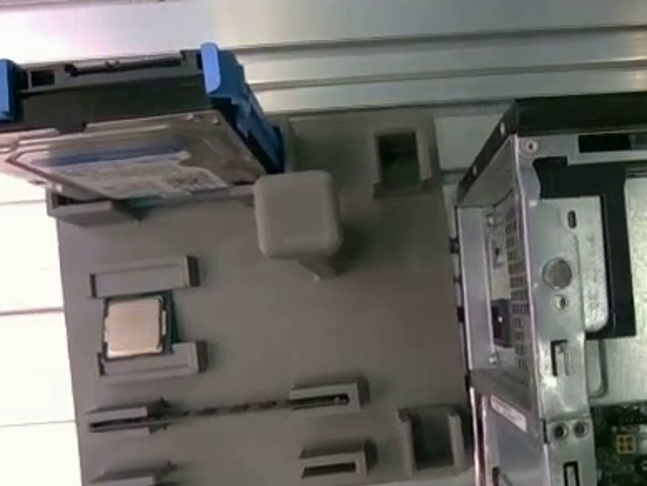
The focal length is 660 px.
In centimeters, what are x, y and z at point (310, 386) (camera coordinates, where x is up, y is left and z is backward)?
(-7.8, 0.7, -35.4)

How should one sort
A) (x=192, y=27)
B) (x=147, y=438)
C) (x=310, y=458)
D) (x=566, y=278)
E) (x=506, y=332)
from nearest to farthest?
(x=566, y=278) → (x=506, y=332) → (x=310, y=458) → (x=147, y=438) → (x=192, y=27)

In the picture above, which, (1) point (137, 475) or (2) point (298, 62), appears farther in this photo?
(2) point (298, 62)

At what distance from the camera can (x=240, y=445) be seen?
1.198 ft

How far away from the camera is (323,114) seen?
0.39m

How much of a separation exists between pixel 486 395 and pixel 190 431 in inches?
6.57

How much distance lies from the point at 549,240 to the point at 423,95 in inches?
7.95

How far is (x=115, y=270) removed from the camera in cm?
37.1

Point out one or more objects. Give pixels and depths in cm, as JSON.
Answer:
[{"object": "processor chip", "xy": [135, 328], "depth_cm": 36.8}]

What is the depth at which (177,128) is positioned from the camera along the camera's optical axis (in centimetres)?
24.5

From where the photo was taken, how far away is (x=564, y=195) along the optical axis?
20.4cm

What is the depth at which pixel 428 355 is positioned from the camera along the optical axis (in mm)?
364

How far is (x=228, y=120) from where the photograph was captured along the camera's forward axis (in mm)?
246

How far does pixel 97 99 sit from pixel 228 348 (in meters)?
0.17

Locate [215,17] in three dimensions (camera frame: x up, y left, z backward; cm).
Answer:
(13.1, 6.2, -40.0)

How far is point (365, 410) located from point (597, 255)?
19.4cm

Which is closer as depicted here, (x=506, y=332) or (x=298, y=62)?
(x=506, y=332)

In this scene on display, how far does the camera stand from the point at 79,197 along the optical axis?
1.123 feet
